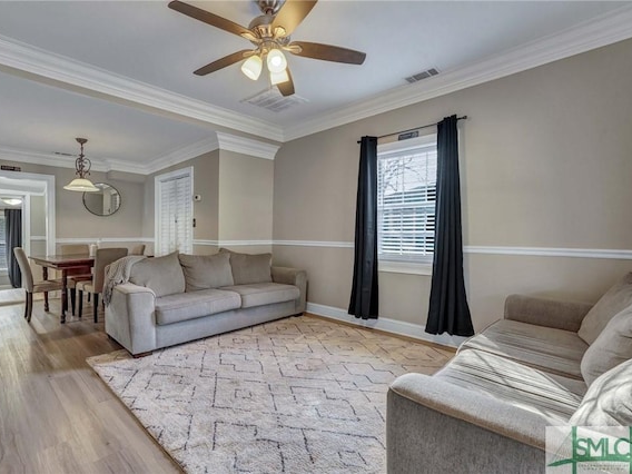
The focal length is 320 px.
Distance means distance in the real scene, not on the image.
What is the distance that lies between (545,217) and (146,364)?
361 cm

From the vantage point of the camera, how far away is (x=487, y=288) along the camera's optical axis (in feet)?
10.1

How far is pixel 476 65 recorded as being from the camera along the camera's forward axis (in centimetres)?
304

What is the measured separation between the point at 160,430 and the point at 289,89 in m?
2.61

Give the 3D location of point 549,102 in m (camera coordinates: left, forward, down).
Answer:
(-1.94, 2.76, -1.12)

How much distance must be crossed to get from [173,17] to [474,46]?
242 centimetres

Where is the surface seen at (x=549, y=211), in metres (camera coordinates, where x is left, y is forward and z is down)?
(-1.94, 2.75, -0.21)

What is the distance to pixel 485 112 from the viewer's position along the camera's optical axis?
10.1ft

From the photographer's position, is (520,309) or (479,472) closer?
(479,472)

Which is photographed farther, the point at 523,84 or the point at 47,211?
the point at 47,211

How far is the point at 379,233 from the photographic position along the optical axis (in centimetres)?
385

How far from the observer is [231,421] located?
1.93 m

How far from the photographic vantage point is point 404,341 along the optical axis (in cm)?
348

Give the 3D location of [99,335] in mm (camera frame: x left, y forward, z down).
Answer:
(2382, 3435, 1081)

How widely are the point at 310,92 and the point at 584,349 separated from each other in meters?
3.25

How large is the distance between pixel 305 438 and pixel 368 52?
2962 millimetres

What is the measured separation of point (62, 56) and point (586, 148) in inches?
174

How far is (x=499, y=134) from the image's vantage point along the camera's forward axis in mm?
3008

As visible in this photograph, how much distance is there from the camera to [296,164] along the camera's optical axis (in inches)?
186

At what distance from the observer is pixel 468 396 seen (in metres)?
1.06

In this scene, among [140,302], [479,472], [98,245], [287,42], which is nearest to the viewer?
[479,472]

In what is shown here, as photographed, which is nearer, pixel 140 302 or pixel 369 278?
pixel 140 302

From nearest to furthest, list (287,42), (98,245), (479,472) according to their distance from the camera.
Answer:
(479,472)
(287,42)
(98,245)
